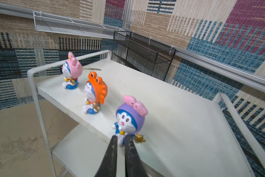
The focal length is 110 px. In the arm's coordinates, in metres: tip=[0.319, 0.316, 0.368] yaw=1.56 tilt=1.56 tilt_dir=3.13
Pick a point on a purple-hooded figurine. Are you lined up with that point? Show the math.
Purple-hooded figurine: pixel (128, 117)
Spot straight below the gripper: (116, 155)
Gap right in the image ≈ 0.003 m
Gap up in the image ≈ 0.009 m
Image right, in the arm's axes = (cos(yaw), sin(yaw)) = (cos(1.56), sin(1.56)) = (0.011, 1.000)
Image up, in the arm's axes = (-sin(yaw), cos(yaw)) = (-1.000, 0.011)
Move = gap right × image right + gap up × image up = 0.003 × (0.011, 1.000) + 0.009 × (-1.000, 0.011) = (-0.009, 0.003) m
New position = tip + move = (0.319, 0.316) + (-0.009, 0.003) = (0.310, 0.319) m
Length of the move = √((-0.009)² + 0.003²) = 0.009 m
Lined up (within 0.02 m)? 0.009 < 0.02, so yes
